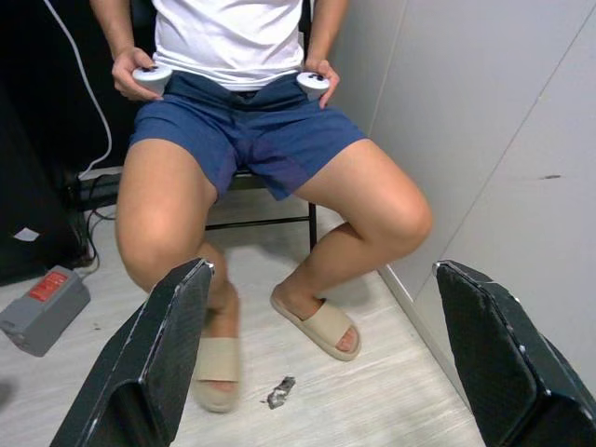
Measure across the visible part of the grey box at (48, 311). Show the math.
Real span ≈ 12.0 cm
Edges: (28, 291), (65, 328)
Span in the image = sqrt((65 - 28)^2 + (328 - 291)^2) = 52 px
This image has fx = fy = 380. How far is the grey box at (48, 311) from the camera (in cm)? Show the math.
Distance = focal length * real span / span in the image = 380 * 12.0 / 52 = 87.7 cm
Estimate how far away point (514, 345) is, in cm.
7.5
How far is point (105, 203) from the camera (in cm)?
115.9
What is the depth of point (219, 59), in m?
0.698
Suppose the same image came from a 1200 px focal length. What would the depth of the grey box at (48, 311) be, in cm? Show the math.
Distance = focal length * real span / span in the image = 1200 * 12.0 / 52 = 276.9 cm
